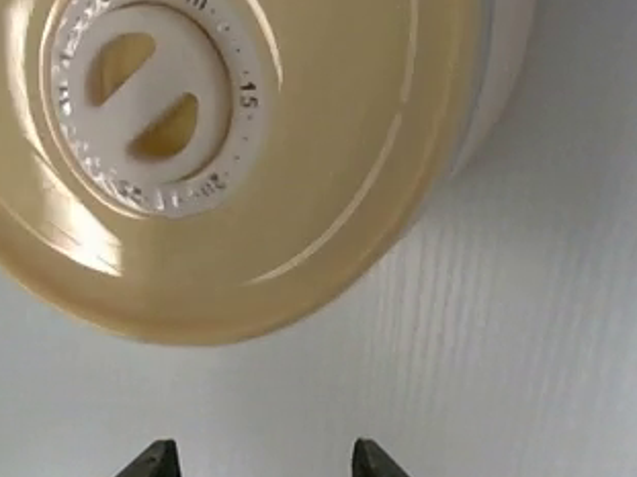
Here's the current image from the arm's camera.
Prompt: Distance, the surface at (154, 295) to the surface at (539, 269)?
1) 0.15 metres
2) 0.10 metres
Response: 2

Prompt: Distance, the surface at (453, 363) to the surface at (252, 359)?
1) 0.12 metres
2) 0.03 metres
3) 0.24 metres
4) 0.06 metres
Response: 4

Prompt: Distance, the surface at (443, 398) to the surface at (572, 435)?
1) 0.03 metres
2) 0.06 metres
Response: 1

Prompt: Is the surface at (154, 295) farther from the camera than the surface at (453, 363), or is it the other way around?
1) the surface at (453, 363)
2) the surface at (154, 295)
Response: 1

Prompt: I want to know how far the surface at (539, 269) is from the camera.
1) 0.11 metres
2) 0.19 metres
3) 0.06 metres
Response: 2

Prompt: Looking at this photo, what's the depth of the surface at (443, 398)?
1) 0.15 metres
2) 0.21 metres
Response: 2

Prompt: Range to the surface at (406, 349)?
1) 0.33 metres
2) 0.21 metres
3) 0.51 metres
Response: 2

Prompt: The surface at (252, 359) — depth?
1) 0.23 metres
2) 0.44 metres
3) 0.83 metres
4) 0.12 metres
Response: 1

